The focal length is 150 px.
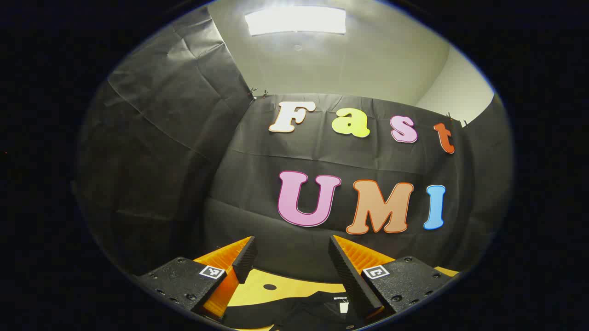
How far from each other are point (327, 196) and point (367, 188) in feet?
0.61

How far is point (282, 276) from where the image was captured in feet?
1.73

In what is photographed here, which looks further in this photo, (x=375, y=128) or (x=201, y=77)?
(x=375, y=128)

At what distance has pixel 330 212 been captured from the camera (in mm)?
592

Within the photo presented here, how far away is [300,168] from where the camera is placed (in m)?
0.69

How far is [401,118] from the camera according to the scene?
64.6cm

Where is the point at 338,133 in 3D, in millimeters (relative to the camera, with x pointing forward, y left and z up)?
(720, -228, 201)

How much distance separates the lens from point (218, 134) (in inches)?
29.63

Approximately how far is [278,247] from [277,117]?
0.84m

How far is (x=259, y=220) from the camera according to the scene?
62.1 cm

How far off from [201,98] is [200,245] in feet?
2.98

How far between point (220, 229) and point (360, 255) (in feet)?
2.44

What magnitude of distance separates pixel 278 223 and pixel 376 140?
25.79 inches

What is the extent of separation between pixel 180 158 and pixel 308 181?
1.940ft

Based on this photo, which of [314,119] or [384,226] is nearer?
[384,226]

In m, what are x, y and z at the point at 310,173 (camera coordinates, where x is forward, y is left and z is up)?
(0.666, -0.074, -0.034)

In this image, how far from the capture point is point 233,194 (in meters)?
0.69

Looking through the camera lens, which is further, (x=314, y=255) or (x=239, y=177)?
(x=239, y=177)

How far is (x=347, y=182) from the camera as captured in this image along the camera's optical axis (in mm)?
611

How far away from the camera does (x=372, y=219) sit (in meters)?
0.57

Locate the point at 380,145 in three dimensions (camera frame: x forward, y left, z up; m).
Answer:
(0.638, -0.430, 0.122)
